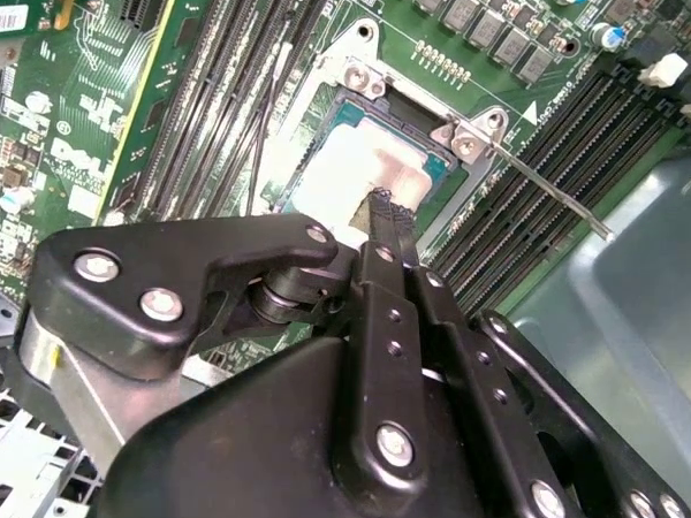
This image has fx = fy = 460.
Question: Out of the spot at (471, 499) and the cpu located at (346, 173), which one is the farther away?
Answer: The cpu located at (346, 173) is further away.

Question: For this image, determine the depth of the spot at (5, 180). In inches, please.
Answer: Around 7.2 inches.

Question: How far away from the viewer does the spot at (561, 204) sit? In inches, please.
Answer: 6.9 inches from the camera.

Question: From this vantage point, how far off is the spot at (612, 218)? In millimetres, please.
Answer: I'd say 182 millimetres.

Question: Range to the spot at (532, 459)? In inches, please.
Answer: Approximately 2.8 inches.

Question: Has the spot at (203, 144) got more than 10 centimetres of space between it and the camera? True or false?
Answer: True

